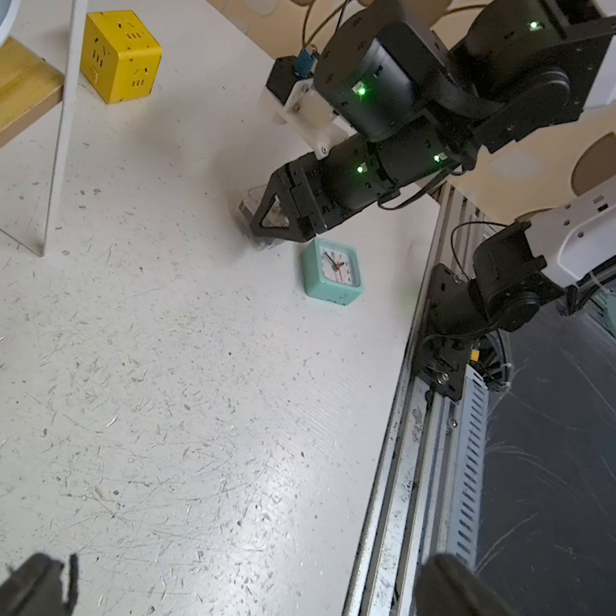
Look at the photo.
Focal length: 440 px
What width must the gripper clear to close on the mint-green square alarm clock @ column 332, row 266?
71 mm
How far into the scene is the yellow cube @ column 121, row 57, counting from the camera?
439 mm
